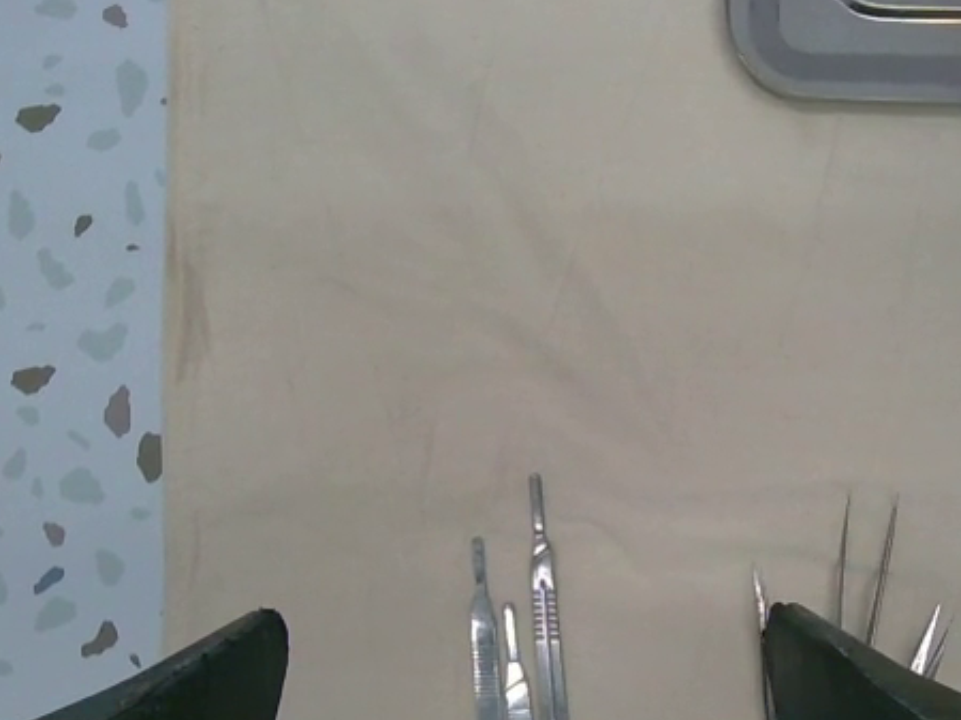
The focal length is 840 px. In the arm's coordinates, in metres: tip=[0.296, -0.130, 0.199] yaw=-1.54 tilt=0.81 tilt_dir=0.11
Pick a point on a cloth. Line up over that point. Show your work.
Cloth: pixel (500, 229)
Spot straight below the gripper: (584, 528)
Offset right in the image: about -0.033 m
Offset up in the image: about 0.117 m
Image right, in the arm's axes = (cos(yaw), sin(yaw)) = (cos(-1.54), sin(-1.54)) = (0.031, -1.000)
Image up, in the arm's axes = (-sin(yaw), cos(yaw)) = (1.000, 0.031)
Move = offset right * image right + offset up * image up = -0.033 * (0.031, -1.000) + 0.117 * (1.000, 0.031) = (0.116, 0.037) m
Target = tip + move = (0.296, -0.130) + (0.116, 0.037) = (0.412, -0.093) m
Distance to move = sqrt(0.116^2 + 0.037^2) = 0.122 m
Lined up before the move (within 0.02 m)? 0.122 >= 0.02, so no
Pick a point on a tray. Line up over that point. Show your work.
Tray: pixel (827, 30)
Spot straight below the gripper: (584, 528)
Offset right in the image: about 0.092 m
Offset up in the image: about 0.190 m
Image right, in the arm's axes = (cos(yaw), sin(yaw)) = (cos(-1.54), sin(-1.54)) = (0.031, -1.000)
Image up, in the arm's axes = (-sin(yaw), cos(yaw)) = (1.000, 0.031)
Move = offset right * image right + offset up * image up = 0.092 * (0.031, -1.000) + 0.190 * (1.000, 0.031) = (0.193, -0.086) m
Target = tip + move = (0.296, -0.130) + (0.193, -0.086) = (0.489, -0.216) m
Distance to move = sqrt(0.193^2 + (-0.086)^2) = 0.211 m
Lined up before the move (within 0.02 m)? 0.211 >= 0.02, so no
